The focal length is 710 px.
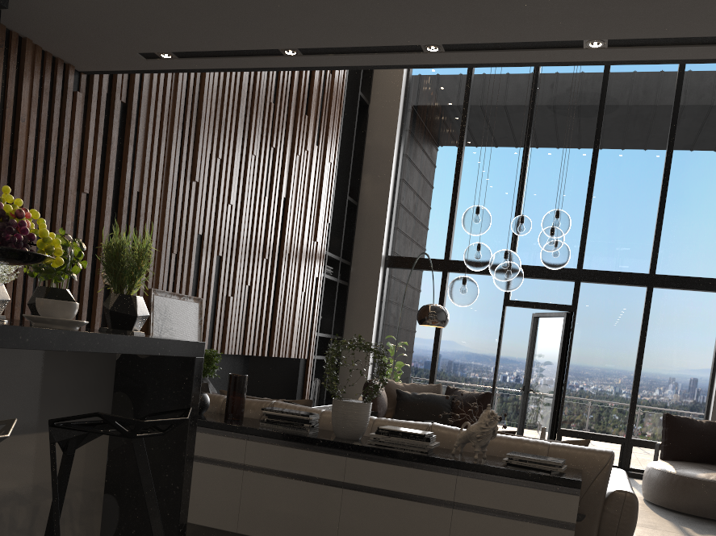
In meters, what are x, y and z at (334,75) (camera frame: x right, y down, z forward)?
(-0.26, -2.10, 8.36)

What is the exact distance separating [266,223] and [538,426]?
483cm

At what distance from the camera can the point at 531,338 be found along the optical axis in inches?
390

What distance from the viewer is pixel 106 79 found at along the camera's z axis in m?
4.68

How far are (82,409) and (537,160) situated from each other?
8.35 metres

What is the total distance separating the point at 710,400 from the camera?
847 cm

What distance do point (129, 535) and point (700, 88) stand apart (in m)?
9.04

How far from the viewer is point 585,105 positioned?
9.57 m

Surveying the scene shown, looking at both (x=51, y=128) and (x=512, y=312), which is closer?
(x=51, y=128)

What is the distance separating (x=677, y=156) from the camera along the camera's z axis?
30.0 feet

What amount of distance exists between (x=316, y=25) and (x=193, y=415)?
2067 mm

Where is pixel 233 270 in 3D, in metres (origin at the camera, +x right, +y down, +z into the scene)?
(-1.12, 0.03, 6.42)

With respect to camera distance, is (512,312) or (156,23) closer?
(156,23)

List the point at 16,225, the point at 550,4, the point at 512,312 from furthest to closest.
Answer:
1. the point at 512,312
2. the point at 550,4
3. the point at 16,225

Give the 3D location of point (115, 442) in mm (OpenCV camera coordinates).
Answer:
(-800, 569, 2257)

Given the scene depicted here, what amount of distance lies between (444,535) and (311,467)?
0.76 meters

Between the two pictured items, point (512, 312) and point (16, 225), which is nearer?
point (16, 225)

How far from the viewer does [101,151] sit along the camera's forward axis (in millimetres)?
4684

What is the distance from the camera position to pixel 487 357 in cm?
945

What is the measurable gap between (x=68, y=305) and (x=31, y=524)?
71cm

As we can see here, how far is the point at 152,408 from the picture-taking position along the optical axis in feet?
7.32

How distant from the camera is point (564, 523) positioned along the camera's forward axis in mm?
3162

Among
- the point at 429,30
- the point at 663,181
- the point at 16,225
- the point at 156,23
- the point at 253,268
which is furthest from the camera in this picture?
the point at 663,181
